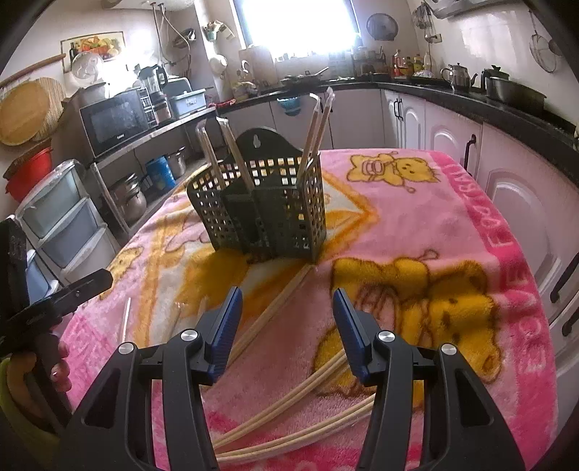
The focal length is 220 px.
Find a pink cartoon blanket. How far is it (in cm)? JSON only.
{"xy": [419, 247], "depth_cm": 25.8}
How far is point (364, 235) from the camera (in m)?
0.302
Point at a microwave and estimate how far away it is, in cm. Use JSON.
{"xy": [113, 121], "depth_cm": 69.5}
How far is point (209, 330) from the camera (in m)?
0.083
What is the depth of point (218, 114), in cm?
151.5
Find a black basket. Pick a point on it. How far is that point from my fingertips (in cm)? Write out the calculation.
Where the fingertips would meet: at (289, 299), depth ≈ 12.9 cm
Black basket: at (280, 220), depth ≈ 26.2 cm
Forward = object depth - fingertip depth = 26.2 - 12.9 = 13.3 cm
Right of the fingertips ≈ -0.9 cm
Down from the fingertips ≈ -5.8 cm
Total distance = sqrt(forward^2 + right^2 + down^2) = sqrt(13.3^2 + (-0.9)^2 + (-5.8)^2) = 14.5 cm
